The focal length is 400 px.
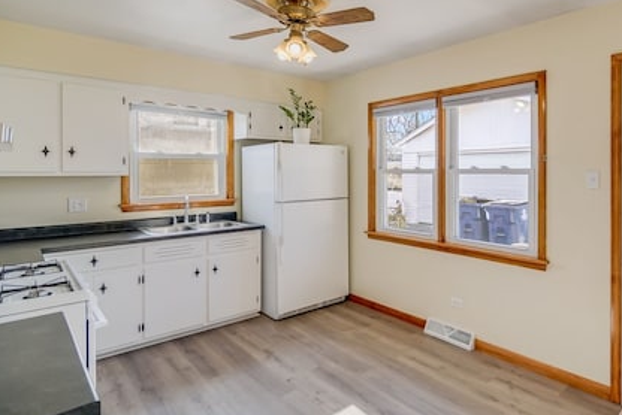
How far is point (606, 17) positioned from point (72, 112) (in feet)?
12.7

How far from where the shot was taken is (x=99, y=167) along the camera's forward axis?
3.44 metres

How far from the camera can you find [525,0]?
2.22 metres

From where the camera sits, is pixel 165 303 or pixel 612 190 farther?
pixel 165 303

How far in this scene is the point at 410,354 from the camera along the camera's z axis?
3.14 meters

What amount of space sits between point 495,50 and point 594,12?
0.72 meters

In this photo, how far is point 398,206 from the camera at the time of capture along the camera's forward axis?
3906 millimetres

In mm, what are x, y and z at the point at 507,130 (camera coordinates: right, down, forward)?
(1552, -605, 2876)

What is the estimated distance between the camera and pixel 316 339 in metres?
3.49

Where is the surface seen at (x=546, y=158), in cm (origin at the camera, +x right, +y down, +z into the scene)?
(168, -35, 259)

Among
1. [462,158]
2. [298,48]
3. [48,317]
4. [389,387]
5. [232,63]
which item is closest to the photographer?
[48,317]

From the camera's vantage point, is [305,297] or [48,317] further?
[305,297]

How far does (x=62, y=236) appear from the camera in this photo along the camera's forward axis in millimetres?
3492

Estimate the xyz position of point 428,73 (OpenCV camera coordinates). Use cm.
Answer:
(108, -122, 339)

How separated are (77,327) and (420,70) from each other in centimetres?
309

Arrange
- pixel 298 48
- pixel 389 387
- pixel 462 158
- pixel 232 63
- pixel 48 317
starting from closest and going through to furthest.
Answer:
pixel 48 317 < pixel 298 48 < pixel 389 387 < pixel 462 158 < pixel 232 63

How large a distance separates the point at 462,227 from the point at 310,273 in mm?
1597

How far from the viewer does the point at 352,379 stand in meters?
2.84

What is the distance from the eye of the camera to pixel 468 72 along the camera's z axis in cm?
305

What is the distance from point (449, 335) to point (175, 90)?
10.7 ft

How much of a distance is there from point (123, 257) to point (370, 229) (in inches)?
86.6

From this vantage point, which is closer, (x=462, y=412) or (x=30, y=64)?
(x=462, y=412)

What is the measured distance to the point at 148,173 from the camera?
392 centimetres
